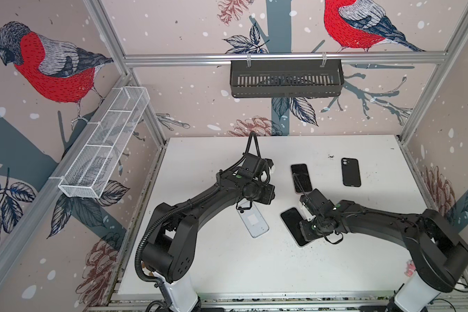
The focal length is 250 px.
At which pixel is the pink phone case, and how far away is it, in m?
(302, 182), 1.078 m
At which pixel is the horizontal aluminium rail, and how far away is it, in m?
(309, 57), 0.986 m
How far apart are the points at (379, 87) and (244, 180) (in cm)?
75.3
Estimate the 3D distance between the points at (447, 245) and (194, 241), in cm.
49.4
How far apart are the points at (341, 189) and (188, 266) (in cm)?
72.2
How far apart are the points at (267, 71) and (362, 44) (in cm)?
36.4
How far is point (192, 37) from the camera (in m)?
0.91
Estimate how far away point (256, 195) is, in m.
0.79
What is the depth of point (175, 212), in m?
0.51
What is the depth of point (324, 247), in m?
0.90
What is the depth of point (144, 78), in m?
1.03
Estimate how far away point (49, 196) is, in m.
0.61
